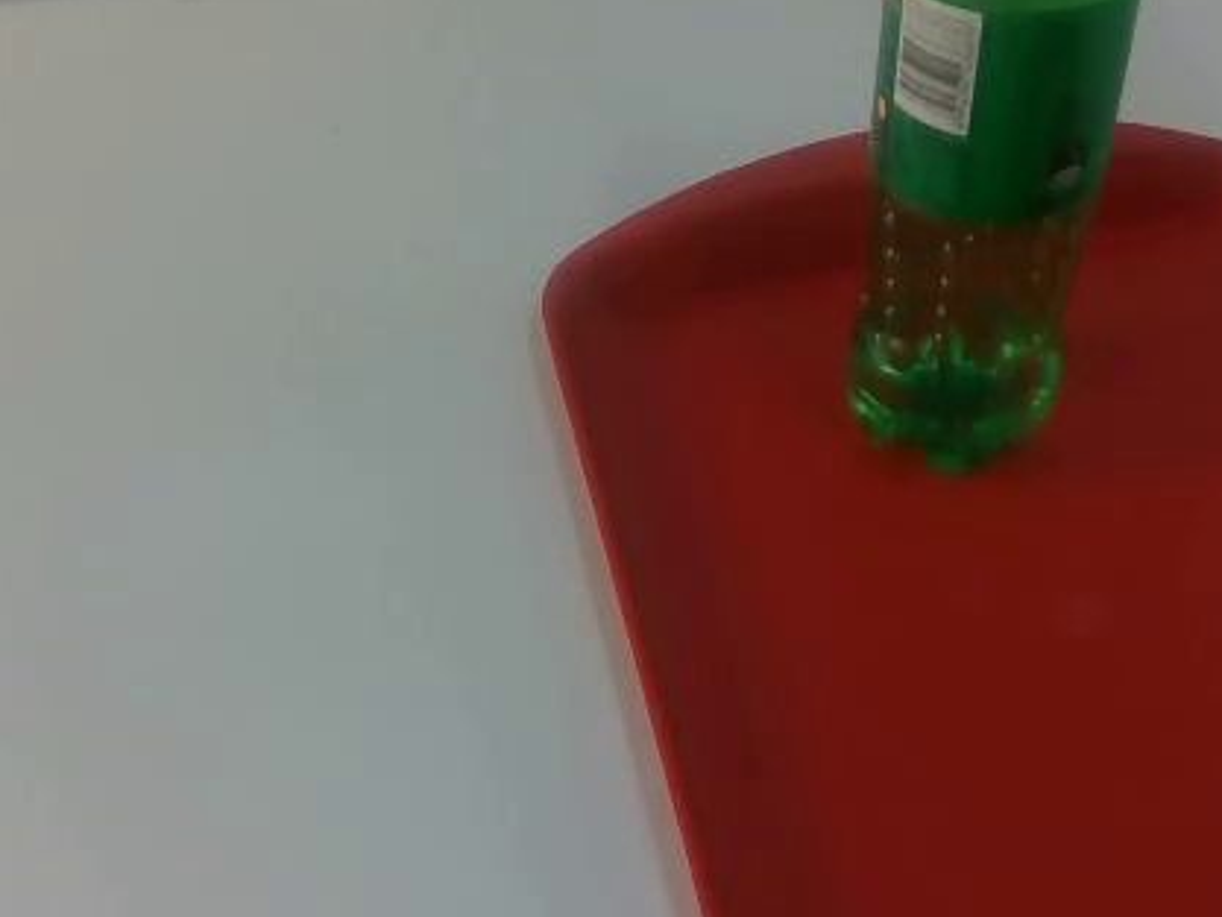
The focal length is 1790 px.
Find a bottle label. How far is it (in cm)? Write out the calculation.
Position in the image: (997, 101)
Endpoints: (878, 91), (1118, 108)
Apparent size = sqrt((1118 - 878)**2 + (108 - 91)**2) = 241 px
True size ~ 5.9 cm
Distance = focal length * true size / apparent size = 1790 * 5.9 / 241 = 43.8 cm
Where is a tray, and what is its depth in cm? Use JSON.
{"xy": [1074, 754], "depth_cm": 47.1}
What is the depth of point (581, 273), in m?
0.581
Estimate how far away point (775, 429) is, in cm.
55.4
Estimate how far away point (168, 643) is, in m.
0.508
